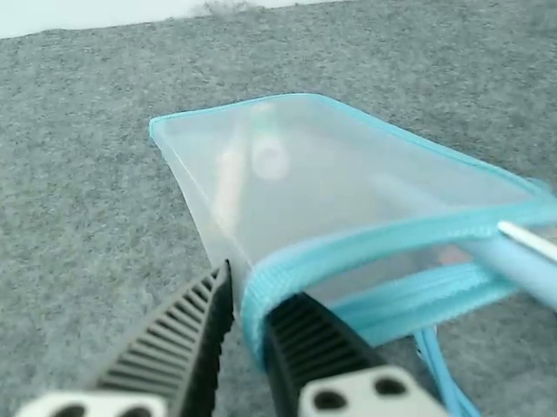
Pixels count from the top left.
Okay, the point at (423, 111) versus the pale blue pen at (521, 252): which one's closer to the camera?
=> pale blue pen at (521, 252)
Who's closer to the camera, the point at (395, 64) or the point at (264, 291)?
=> point at (264, 291)
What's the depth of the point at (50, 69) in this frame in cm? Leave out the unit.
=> 30.3
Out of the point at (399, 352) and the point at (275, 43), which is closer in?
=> point at (399, 352)
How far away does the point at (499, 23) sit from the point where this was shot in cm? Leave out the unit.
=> 31.2
